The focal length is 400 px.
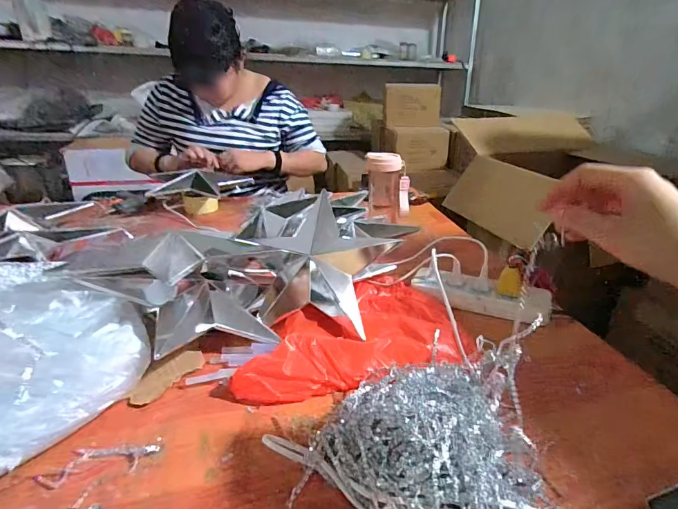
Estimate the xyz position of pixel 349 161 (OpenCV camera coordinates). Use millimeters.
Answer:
(81, -630, 2726)

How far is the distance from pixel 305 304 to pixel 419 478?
0.316 metres

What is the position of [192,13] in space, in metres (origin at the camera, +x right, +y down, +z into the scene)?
(-0.402, -0.673, 1.173)

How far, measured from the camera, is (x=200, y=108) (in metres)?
1.341

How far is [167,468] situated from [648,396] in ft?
1.707

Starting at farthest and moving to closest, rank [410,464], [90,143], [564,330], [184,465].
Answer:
1. [90,143]
2. [564,330]
3. [184,465]
4. [410,464]

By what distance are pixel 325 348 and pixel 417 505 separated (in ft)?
0.700

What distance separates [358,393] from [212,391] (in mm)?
181

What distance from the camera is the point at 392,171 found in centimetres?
97.2

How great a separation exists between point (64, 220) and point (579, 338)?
3.585 feet

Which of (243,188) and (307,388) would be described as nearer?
(307,388)

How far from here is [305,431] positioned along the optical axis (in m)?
0.429

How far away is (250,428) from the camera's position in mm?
433

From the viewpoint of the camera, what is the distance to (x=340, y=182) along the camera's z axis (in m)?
2.798

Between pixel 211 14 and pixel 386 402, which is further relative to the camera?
pixel 211 14

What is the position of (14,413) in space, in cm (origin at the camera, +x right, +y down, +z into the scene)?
(-28.3, 14.0, 38.7)

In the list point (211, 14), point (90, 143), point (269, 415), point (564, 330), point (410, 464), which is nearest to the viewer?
point (410, 464)

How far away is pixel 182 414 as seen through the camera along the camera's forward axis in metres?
0.457

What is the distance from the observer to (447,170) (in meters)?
2.568

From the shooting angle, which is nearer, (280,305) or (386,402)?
(386,402)

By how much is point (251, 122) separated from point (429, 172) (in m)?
1.352

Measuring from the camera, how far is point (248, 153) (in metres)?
1.276

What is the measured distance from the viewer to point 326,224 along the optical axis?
25.62 inches
